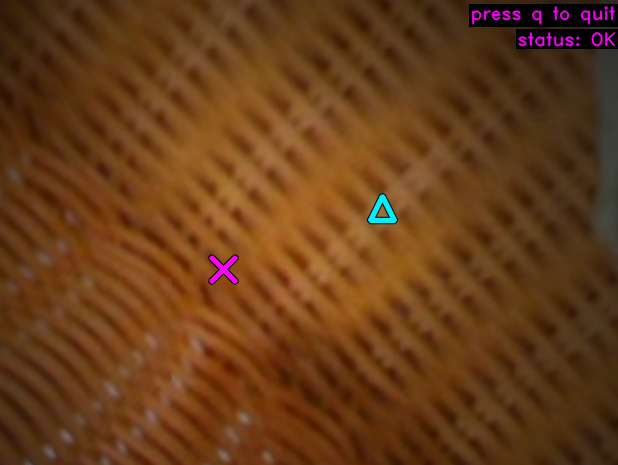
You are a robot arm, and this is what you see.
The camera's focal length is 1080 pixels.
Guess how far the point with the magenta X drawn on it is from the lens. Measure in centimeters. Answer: about 22.6 centimetres
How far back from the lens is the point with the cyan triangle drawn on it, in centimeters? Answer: about 22.4 centimetres
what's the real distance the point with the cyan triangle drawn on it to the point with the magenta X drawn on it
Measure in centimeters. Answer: about 3.5 centimetres
